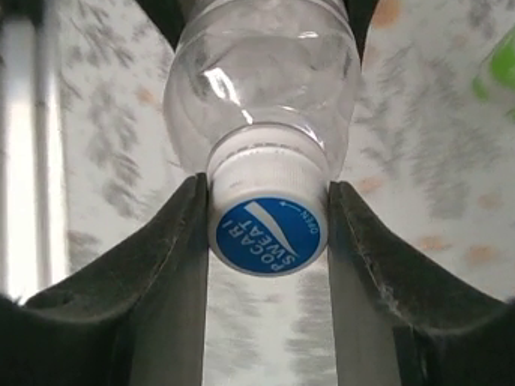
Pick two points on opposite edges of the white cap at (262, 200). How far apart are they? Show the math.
Actual size ≈ 2.7 cm
Opposite edges: (210, 200), (326, 200)
Apparent size = 326 - 210 = 116 px
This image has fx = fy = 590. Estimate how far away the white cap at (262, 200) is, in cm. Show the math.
Depth = focal length · actual size / apparent size = 590 · 2.7 / 116 = 13.7 cm
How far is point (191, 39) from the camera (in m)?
0.18
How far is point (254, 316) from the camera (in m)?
0.07
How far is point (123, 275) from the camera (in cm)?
8.4
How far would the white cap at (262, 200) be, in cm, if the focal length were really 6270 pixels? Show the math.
Depth = focal length · actual size / apparent size = 6270 · 2.7 / 116 = 145.9 cm
